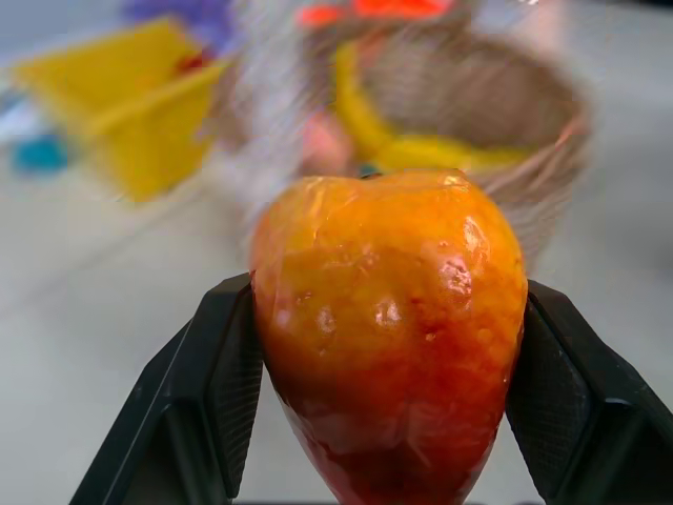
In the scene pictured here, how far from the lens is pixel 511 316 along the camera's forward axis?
0.230 ft

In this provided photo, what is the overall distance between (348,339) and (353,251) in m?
0.014

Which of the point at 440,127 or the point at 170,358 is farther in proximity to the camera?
the point at 440,127

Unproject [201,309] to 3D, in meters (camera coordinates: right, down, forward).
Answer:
(-0.024, 0.010, 0.076)

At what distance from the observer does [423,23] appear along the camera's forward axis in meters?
0.280

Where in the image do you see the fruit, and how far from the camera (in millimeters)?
[388,327], 65 millimeters

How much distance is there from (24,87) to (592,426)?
40.8cm

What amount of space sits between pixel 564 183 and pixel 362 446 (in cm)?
14.1

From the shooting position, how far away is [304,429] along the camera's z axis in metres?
0.076

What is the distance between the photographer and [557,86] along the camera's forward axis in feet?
0.773

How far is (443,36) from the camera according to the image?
11.09 inches

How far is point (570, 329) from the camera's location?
7.0 cm

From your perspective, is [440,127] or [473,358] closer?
[473,358]

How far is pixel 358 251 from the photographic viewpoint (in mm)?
68

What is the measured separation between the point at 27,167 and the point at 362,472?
0.403m

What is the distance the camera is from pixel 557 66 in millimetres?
239

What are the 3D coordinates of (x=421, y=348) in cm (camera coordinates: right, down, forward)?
(1.3, 1.5, 6.5)
